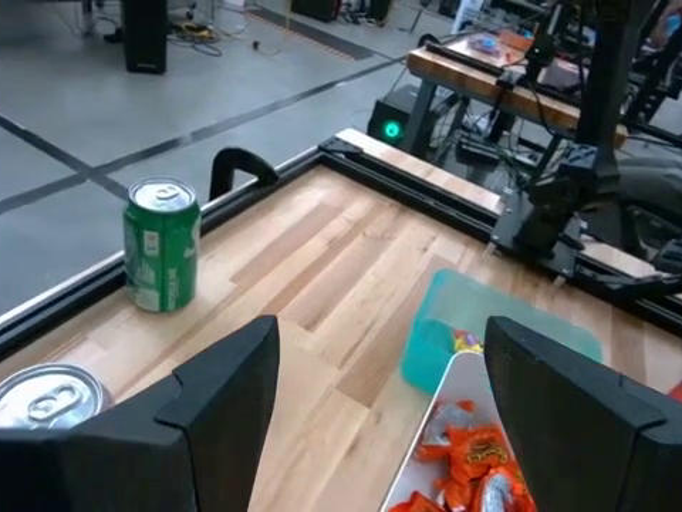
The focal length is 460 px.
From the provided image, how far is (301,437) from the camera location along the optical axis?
38.6 cm

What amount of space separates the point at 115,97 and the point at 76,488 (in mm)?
3214

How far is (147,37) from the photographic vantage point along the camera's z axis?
3079mm

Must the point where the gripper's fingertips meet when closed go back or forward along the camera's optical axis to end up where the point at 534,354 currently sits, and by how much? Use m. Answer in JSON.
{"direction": "back", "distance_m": 0.025}

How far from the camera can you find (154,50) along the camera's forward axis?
3.137m

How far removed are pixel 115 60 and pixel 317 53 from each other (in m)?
1.946

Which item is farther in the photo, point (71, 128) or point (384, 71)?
point (384, 71)

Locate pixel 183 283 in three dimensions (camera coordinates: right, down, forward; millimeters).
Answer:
(-149, 26, 438)

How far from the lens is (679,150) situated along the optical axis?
5.259ft

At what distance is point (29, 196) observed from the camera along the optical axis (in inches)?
73.69

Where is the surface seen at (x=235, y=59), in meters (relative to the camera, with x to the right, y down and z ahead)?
(-0.877, -1.629, 3.820)

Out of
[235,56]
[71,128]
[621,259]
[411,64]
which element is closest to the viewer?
[621,259]

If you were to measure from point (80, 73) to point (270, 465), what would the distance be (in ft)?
10.865

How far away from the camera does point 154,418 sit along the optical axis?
0.198 feet

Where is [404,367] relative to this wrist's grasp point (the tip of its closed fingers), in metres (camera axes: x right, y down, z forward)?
(0.051, 0.091, 0.346)

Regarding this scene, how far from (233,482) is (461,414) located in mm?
369

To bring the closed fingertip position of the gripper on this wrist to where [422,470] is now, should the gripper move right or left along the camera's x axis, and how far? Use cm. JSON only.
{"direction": "right", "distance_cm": 5.6}

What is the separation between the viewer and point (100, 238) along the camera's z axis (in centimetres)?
177.9

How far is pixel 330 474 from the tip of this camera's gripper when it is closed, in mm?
302

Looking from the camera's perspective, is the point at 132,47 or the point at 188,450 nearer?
the point at 188,450

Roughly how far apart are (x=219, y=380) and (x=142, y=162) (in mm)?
2463

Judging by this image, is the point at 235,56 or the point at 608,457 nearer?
the point at 608,457

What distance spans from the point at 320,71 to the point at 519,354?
14.116 feet

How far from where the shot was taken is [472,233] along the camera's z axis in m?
0.713

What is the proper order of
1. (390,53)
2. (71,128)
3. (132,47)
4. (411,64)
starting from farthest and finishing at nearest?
(390,53) > (132,47) > (71,128) > (411,64)

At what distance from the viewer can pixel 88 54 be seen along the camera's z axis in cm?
318.8

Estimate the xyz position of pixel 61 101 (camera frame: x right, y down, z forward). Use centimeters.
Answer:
(-156.1, -86.2, 257.3)
